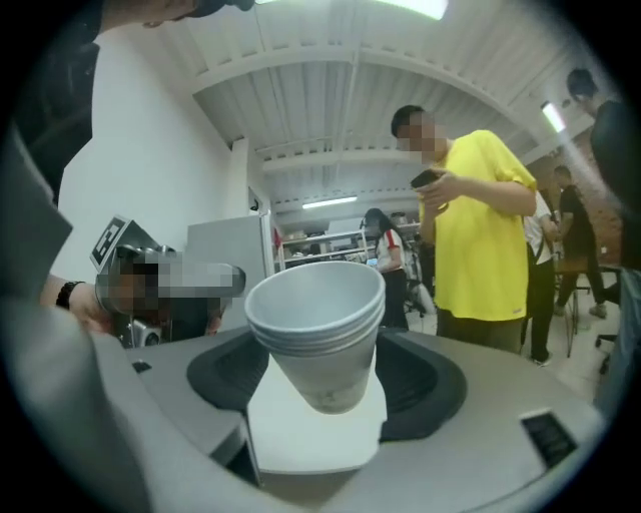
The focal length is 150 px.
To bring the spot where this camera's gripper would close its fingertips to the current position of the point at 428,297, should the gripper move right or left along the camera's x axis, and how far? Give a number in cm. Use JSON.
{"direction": "right", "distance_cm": 102.9}

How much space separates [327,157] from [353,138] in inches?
19.36

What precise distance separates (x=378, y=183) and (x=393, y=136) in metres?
1.45

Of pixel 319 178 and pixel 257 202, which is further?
pixel 319 178

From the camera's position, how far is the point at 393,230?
4.202 ft

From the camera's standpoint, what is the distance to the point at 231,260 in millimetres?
816

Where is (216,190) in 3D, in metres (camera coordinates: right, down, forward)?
(-1.051, -0.641, 1.289)

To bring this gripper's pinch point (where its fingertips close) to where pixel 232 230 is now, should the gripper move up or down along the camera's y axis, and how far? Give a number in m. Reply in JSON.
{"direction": "up", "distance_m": 0.193}

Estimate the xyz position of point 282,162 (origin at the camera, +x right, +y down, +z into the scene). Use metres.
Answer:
(-0.589, -1.429, 2.116)

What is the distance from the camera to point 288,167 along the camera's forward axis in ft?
7.03

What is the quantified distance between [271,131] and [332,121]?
788 mm

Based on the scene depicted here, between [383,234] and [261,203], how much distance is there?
63.74 inches

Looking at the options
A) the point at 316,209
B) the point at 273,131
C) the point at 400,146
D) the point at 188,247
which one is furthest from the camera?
the point at 316,209

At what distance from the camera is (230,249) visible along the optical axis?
81.9cm

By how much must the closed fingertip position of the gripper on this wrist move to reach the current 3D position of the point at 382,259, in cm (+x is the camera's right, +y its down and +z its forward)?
(56.3, -0.9, 120.1)

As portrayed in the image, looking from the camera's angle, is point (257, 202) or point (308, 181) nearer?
point (257, 202)

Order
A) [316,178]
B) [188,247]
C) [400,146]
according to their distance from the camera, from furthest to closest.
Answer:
[316,178], [400,146], [188,247]

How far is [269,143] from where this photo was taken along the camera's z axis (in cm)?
179.6

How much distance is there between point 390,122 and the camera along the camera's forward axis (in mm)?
1602

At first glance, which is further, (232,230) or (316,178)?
(316,178)

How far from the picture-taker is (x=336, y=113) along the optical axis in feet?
4.78

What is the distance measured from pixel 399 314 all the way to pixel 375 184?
309.6 cm

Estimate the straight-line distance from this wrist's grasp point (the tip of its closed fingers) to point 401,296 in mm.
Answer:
1387

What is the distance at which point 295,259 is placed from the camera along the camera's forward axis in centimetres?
329.4

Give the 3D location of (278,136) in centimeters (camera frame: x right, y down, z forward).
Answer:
(-56.3, -158.6, 170.0)

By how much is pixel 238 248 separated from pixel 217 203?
0.87 m

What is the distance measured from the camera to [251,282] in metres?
0.83
